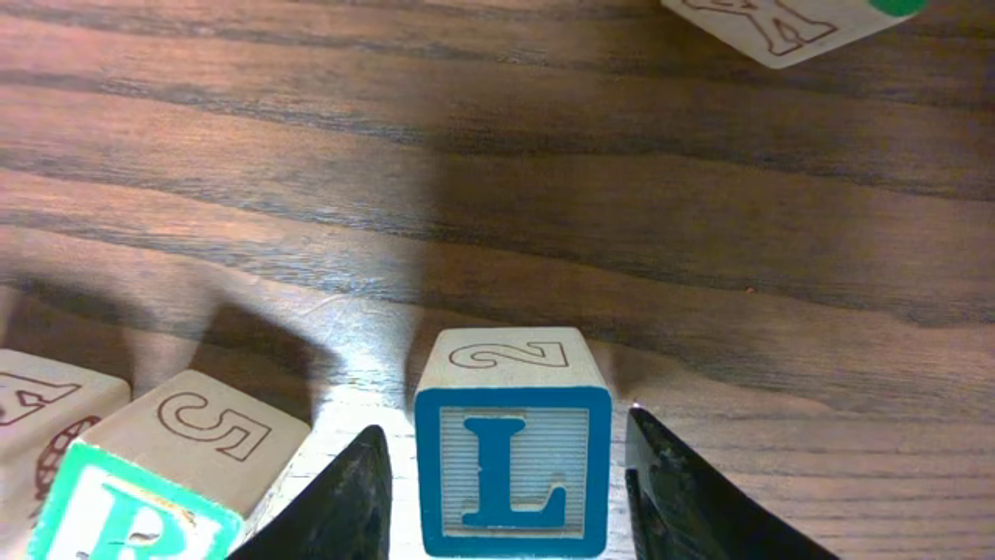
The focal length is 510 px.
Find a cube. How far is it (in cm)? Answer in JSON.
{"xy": [513, 397], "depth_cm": 7.7}
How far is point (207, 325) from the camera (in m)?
0.11
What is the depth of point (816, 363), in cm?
10.6
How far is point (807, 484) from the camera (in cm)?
11.1
